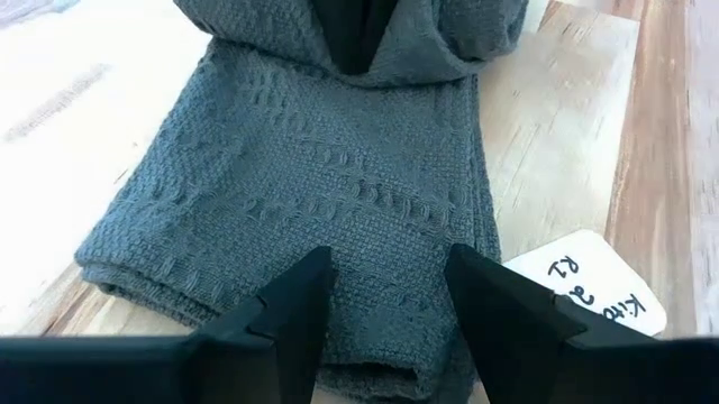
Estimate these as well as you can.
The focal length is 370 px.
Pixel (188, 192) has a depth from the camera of 0.124m.
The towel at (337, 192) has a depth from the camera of 0.130m.
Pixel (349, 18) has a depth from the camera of 0.142m.
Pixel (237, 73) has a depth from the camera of 0.157m.
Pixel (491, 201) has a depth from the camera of 0.134m.
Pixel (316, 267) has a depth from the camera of 0.089m.
